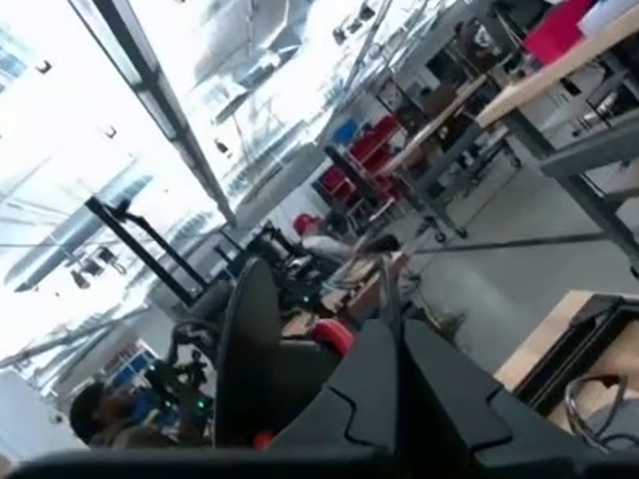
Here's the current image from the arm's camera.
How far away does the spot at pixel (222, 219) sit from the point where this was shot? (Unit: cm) 519.9 cm.
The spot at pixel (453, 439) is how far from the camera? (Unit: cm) 6.7 cm.
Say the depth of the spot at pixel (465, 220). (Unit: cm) 527.0 cm.
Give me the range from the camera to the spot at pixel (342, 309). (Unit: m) 2.167 m.
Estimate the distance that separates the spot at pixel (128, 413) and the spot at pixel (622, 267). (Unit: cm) 240.4 cm.
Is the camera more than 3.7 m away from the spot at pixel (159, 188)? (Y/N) Y.
